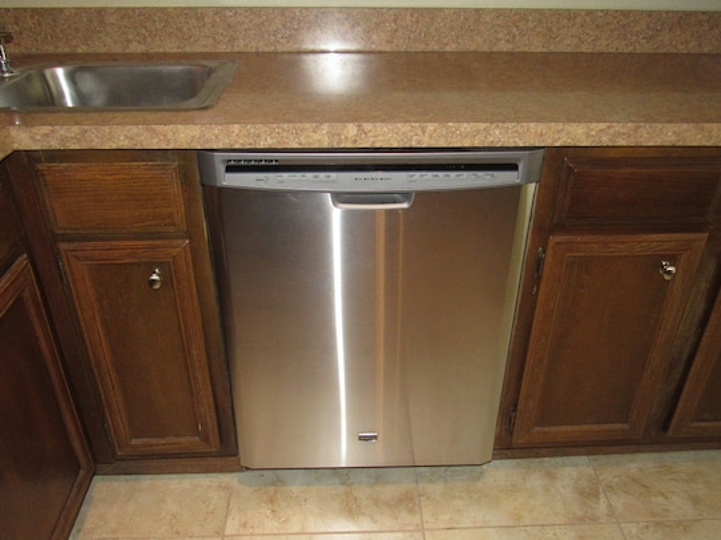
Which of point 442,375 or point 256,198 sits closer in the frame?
point 256,198

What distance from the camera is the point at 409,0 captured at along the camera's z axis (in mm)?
1525

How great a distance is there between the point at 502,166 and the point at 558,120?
128mm

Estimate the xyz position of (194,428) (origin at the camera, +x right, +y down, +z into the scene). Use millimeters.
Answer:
(-397, 382, 1341)

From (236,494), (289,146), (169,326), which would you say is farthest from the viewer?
(236,494)

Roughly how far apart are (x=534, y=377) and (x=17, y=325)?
3.56 ft

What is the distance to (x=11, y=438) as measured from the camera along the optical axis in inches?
39.8

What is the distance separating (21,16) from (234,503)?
1.37 metres

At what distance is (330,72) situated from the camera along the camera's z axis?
1350 millimetres

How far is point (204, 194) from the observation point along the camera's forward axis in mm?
1056

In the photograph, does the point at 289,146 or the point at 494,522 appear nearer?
the point at 289,146

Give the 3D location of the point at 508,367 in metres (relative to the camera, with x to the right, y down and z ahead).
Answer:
(0.35, 0.23, 1.30)

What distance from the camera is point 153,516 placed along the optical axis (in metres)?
1.36

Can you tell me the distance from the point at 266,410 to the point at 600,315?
2.57ft

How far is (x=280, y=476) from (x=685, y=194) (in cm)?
116

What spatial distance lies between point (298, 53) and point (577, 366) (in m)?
1.08

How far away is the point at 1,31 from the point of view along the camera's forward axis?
1386mm

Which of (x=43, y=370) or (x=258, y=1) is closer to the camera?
(x=43, y=370)

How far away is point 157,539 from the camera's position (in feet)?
4.30

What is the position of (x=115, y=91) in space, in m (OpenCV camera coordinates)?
(-0.64, -0.47, 1.47)

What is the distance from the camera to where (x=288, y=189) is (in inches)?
40.2

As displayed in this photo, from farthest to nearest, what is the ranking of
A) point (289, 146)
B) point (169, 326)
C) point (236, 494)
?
point (236, 494), point (169, 326), point (289, 146)

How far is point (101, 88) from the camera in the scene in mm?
1459
